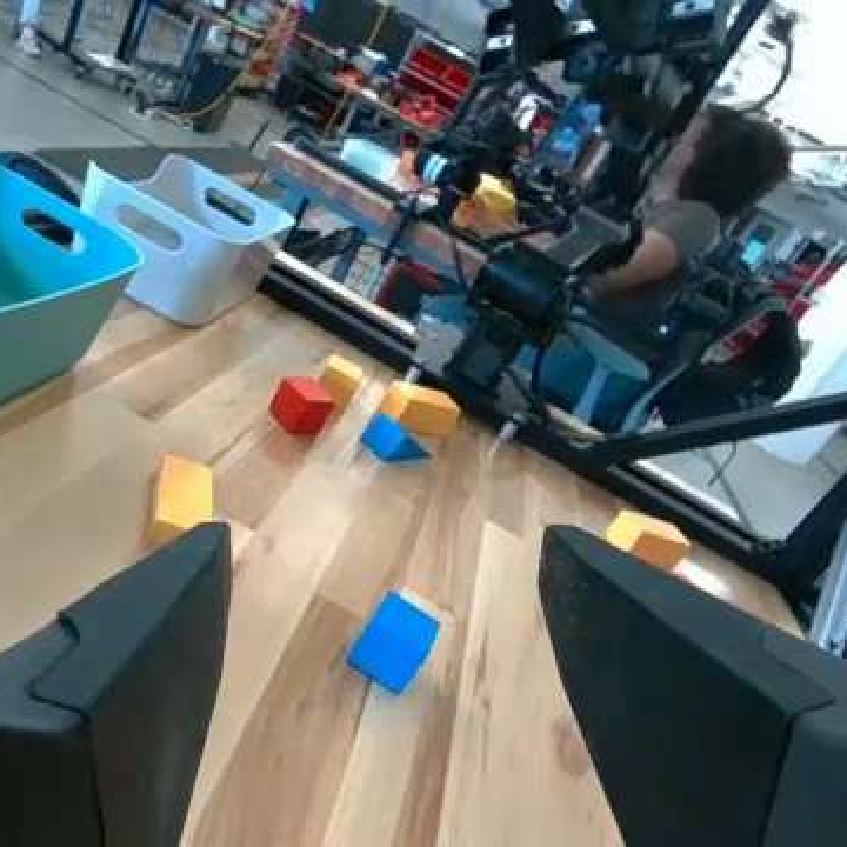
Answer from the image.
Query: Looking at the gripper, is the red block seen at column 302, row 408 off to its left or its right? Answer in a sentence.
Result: That's left.
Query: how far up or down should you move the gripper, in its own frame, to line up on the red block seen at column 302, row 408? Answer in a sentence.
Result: Go 11.1 cm down.
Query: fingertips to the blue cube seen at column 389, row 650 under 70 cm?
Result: Yes.
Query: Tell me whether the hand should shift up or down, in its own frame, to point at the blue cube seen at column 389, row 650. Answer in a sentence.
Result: Shift down.
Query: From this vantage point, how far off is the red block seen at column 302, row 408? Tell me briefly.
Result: About 53.2 cm from the camera.
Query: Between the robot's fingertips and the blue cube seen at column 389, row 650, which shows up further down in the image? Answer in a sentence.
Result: In the image, the blue cube seen at column 389, row 650 appears further down.
